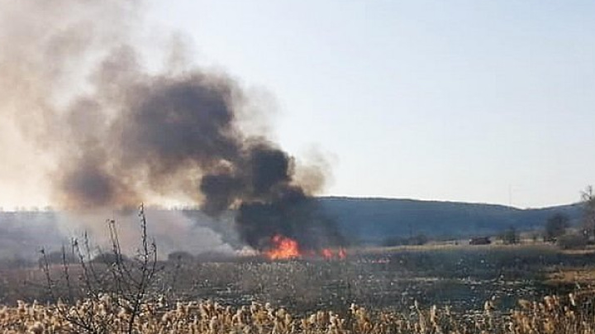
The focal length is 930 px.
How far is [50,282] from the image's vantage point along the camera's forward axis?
551cm

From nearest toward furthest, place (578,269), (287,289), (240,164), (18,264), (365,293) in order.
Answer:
(365,293), (287,289), (578,269), (18,264), (240,164)

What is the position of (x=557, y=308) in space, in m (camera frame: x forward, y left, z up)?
(9.26, -2.61, -1.42)

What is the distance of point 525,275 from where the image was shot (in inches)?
1261

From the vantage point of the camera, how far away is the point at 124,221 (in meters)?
61.4

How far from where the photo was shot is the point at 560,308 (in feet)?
32.5

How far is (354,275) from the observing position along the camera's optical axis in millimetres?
30723

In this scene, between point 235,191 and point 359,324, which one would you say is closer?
point 359,324

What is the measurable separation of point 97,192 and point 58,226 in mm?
22580

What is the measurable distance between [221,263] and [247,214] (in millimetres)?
10810

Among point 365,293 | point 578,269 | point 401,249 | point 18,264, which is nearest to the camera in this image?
point 365,293

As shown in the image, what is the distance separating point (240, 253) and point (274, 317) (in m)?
49.0

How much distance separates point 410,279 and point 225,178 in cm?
2677

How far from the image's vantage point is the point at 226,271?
37.0 meters

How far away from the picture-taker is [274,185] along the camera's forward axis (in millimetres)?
57497

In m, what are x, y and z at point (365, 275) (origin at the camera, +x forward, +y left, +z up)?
(32.27, -2.37, -3.78)

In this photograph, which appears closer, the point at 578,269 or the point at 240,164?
the point at 578,269

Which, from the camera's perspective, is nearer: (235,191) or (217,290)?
(217,290)

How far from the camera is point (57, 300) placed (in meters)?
6.00

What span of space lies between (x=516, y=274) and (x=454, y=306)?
15684mm

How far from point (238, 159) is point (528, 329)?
49.4 meters

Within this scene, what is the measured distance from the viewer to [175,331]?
352 inches

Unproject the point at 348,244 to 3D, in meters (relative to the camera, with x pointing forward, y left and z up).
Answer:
(60.96, -3.34, -5.07)
